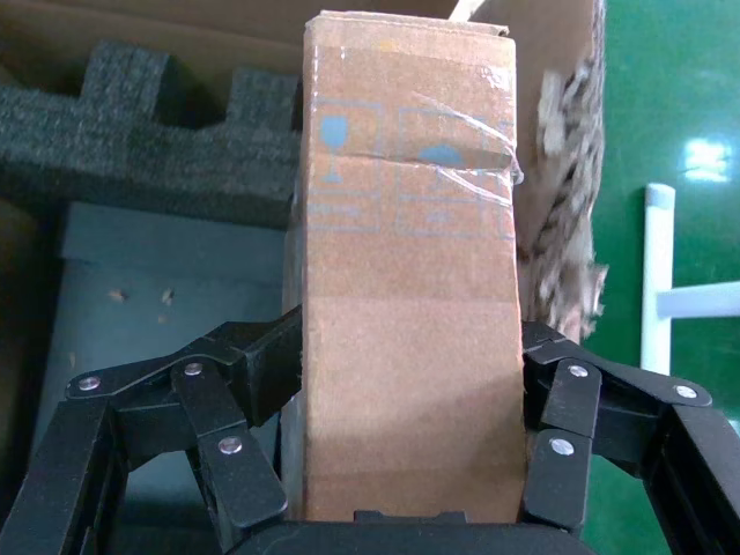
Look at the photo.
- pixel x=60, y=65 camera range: 304 millimeters.
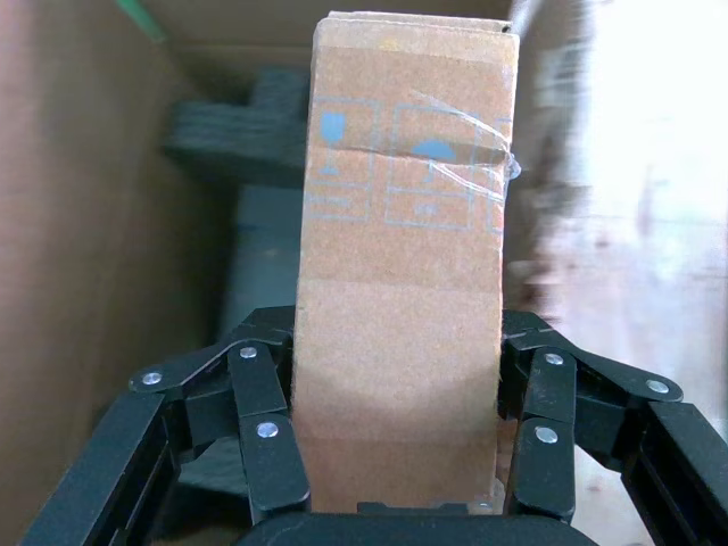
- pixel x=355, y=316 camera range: 121 millimeters.
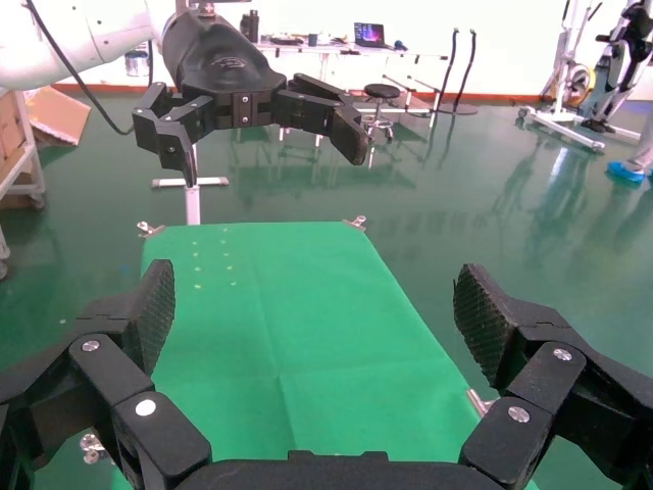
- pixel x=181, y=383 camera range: 771 millimeters.
